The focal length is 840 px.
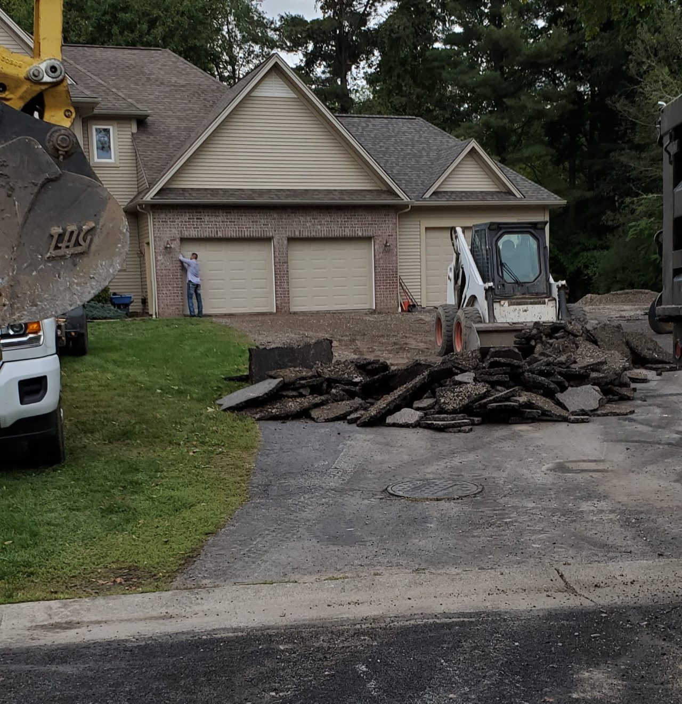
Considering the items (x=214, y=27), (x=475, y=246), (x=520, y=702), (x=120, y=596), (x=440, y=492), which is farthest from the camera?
(x=214, y=27)

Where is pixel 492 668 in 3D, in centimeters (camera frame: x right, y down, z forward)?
(69, 143, 380)

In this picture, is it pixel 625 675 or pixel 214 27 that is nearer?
pixel 625 675

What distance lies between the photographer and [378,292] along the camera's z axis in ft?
85.4

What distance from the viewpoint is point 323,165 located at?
25.1 meters

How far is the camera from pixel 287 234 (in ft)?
81.7

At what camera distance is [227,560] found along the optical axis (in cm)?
555

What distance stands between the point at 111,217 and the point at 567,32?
42.0m

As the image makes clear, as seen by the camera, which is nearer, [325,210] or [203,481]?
[203,481]

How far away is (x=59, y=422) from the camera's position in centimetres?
753

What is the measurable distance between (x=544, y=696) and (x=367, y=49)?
50.8 metres

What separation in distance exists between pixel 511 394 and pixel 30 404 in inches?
232

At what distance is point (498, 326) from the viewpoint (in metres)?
14.2

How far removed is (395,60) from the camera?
4891 centimetres

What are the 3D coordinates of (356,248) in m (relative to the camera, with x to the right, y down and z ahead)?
(0.47, -3.19, 25.92)

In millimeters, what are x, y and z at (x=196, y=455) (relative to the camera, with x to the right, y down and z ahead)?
(-1474, 1060, 8578)

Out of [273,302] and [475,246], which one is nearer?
[475,246]

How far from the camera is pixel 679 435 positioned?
30.0 feet

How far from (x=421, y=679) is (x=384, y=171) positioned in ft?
75.3

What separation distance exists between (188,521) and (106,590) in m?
1.34

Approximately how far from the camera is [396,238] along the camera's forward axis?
2611cm

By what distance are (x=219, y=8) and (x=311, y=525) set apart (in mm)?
47876

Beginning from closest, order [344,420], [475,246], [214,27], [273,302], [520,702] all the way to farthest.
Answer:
[520,702] → [344,420] → [475,246] → [273,302] → [214,27]
